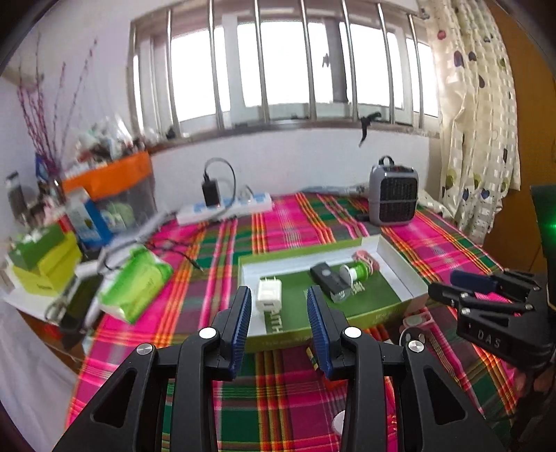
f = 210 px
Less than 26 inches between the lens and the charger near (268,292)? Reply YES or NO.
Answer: YES
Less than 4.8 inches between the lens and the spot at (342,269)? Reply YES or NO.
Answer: NO
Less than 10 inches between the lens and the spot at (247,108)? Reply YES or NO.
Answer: NO
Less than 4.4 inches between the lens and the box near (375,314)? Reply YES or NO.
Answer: NO
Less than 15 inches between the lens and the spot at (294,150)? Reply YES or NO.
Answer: NO
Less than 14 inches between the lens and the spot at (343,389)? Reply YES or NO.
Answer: YES
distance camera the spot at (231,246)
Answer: 16.0 inches
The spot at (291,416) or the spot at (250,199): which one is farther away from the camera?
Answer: the spot at (250,199)
